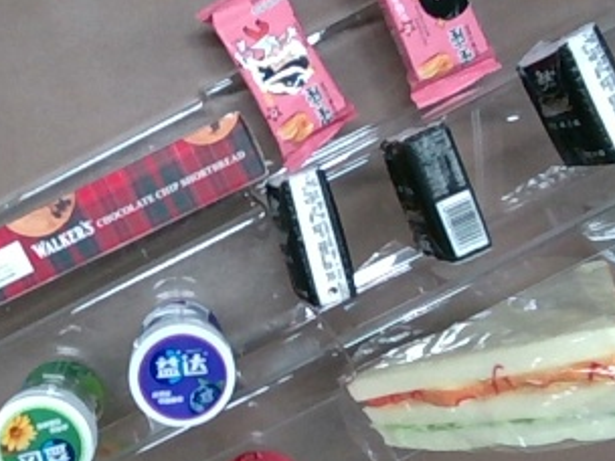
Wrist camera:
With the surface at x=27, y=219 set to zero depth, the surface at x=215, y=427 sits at 14 cm.
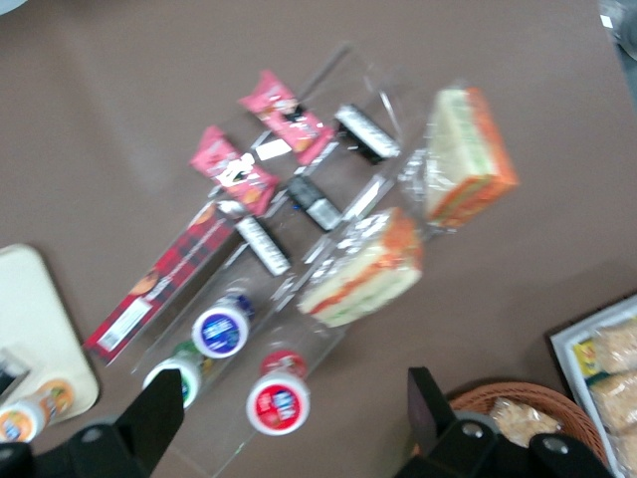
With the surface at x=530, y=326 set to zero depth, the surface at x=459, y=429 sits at -50 cm.
